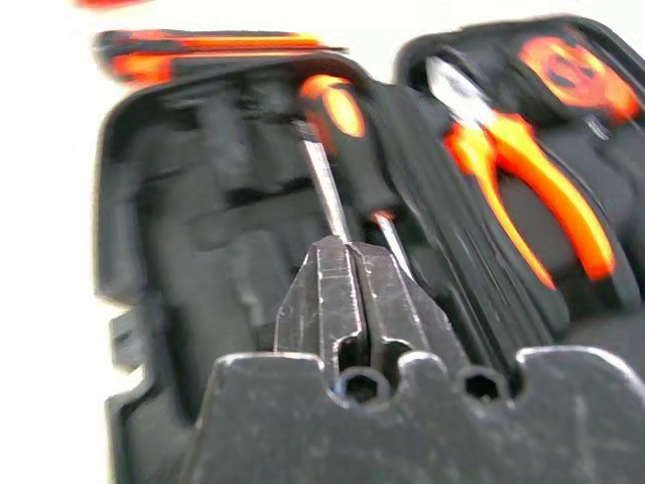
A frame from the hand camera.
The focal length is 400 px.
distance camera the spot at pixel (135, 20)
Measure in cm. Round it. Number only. 24
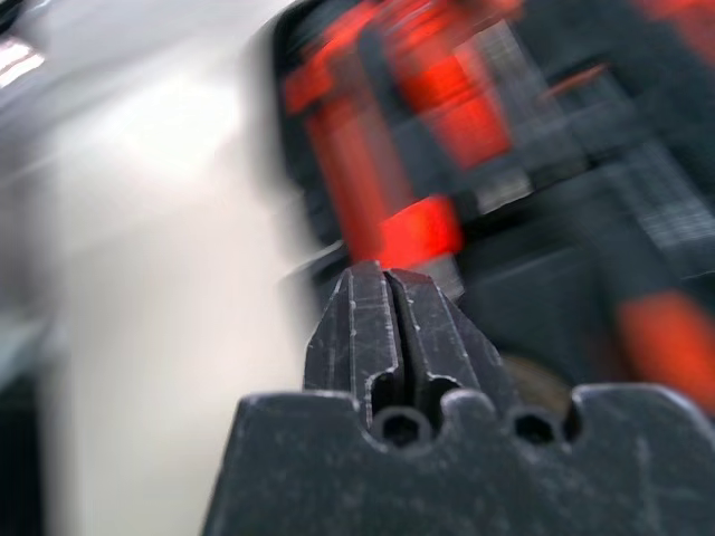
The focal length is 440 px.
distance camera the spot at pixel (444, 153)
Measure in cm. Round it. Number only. 12
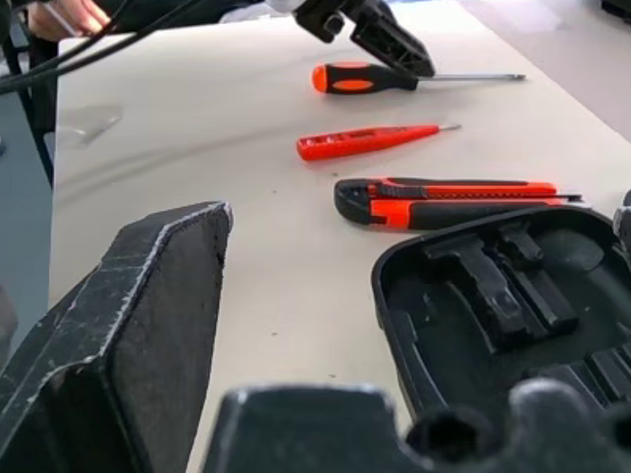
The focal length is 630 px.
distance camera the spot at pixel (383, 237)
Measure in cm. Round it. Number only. 35
